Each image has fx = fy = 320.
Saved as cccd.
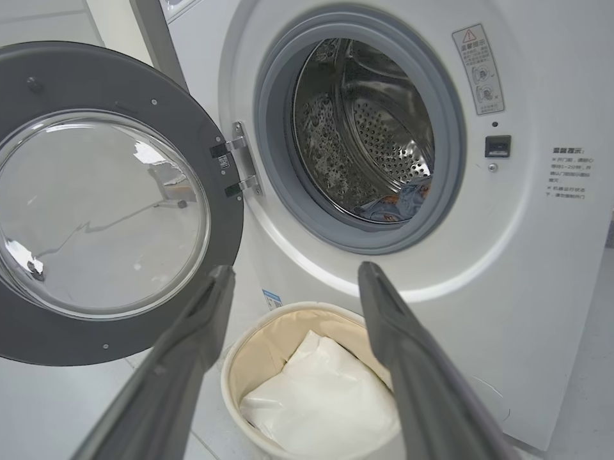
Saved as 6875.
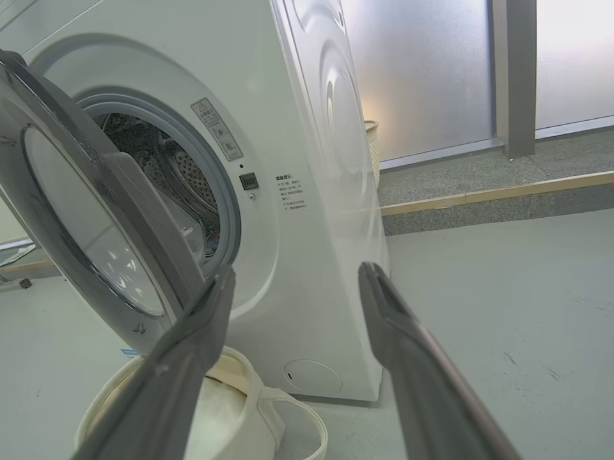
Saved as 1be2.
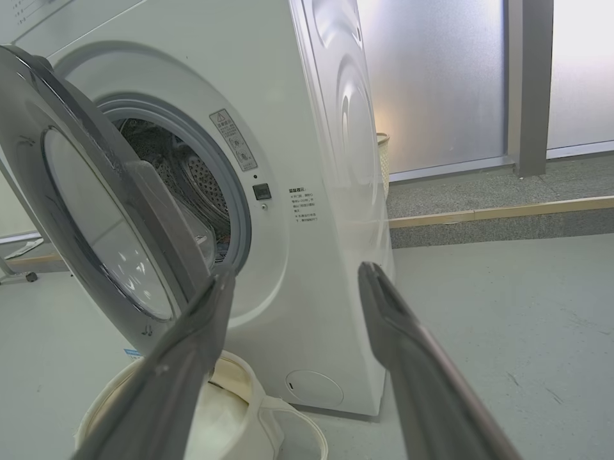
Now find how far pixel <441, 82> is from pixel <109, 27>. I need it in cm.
115.2 cm.
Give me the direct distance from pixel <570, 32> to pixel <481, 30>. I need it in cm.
27.8 cm.
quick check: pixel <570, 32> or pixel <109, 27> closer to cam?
Pixel <109, 27>.
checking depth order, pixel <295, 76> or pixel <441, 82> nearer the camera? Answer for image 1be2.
Pixel <295, 76>.
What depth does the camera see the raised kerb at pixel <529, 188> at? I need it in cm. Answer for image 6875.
99.5 cm.
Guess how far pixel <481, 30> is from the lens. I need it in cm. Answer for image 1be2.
107.8 cm.
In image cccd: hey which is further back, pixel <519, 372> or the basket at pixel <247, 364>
The basket at pixel <247, 364>.
